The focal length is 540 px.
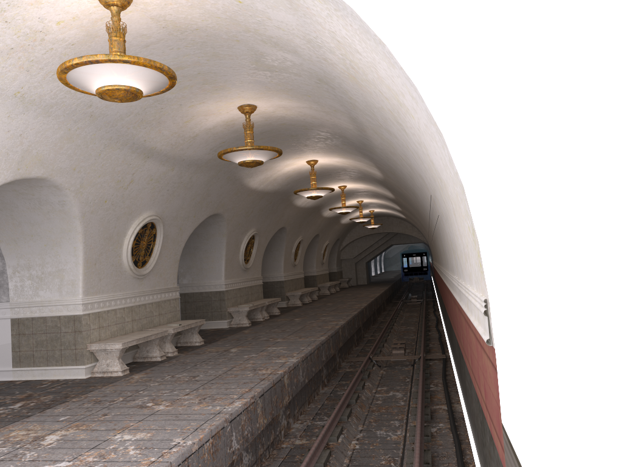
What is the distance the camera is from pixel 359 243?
1300 inches

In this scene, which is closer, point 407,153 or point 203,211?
point 407,153

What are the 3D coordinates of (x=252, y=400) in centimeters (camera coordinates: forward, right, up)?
(631, -69, -195)

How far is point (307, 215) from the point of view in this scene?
20300mm

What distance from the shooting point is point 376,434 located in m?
8.18

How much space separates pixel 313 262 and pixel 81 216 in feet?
60.2

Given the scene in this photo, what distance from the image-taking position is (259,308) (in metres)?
15.4

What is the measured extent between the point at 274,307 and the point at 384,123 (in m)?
11.7

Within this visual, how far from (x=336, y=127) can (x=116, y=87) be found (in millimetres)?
4989

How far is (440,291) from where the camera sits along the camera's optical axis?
1641 centimetres

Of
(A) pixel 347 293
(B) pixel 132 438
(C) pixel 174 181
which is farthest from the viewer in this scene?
(A) pixel 347 293

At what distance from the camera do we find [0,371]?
857cm

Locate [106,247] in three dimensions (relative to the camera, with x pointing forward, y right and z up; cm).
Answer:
(889, -337, -23)

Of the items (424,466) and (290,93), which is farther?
(290,93)

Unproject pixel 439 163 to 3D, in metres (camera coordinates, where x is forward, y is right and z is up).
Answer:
(3.93, 0.94, 0.51)

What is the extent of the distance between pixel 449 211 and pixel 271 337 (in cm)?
746

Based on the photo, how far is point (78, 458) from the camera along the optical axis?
15.0 feet

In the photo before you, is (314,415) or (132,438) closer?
(132,438)

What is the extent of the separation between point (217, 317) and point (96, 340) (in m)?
5.68

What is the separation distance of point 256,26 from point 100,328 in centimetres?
580

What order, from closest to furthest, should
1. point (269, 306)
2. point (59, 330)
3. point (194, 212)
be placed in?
point (59, 330) → point (194, 212) → point (269, 306)

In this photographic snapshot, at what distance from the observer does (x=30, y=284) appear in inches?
336

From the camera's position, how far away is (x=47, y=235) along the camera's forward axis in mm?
8261
